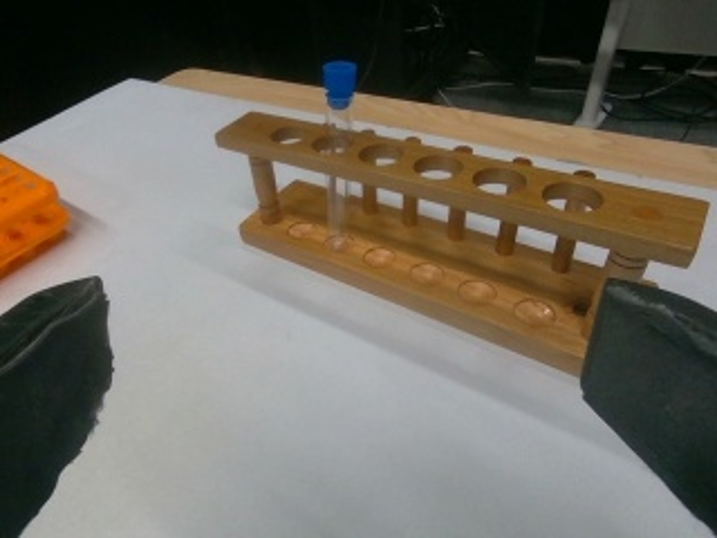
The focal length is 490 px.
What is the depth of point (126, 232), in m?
0.38
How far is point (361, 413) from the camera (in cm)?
23.6
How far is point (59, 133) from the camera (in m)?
0.56
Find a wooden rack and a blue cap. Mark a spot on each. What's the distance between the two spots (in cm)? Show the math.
Wooden rack: at (511, 290), depth ≈ 26.2 cm
Blue cap: at (339, 70), depth ≈ 23.6 cm
Difference across the image ≈ 14.4 cm
Depth difference = 26.2 - 23.6 = 2.6 cm
Distance = √(difference across the image² + depth difference²) = √(14.4² + 2.6²) = 14.6 cm
